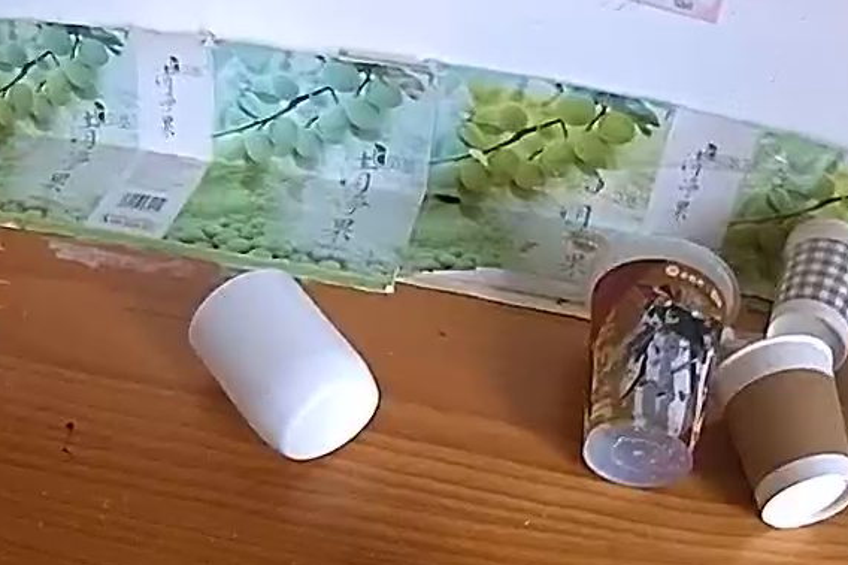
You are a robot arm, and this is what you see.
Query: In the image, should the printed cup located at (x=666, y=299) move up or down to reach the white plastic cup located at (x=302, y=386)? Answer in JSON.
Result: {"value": "down"}
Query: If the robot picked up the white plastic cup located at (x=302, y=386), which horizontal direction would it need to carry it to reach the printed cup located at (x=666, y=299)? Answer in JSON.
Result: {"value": "right"}
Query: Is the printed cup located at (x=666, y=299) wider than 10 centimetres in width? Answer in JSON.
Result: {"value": false}
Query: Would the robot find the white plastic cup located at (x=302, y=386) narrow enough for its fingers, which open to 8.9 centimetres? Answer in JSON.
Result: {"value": true}
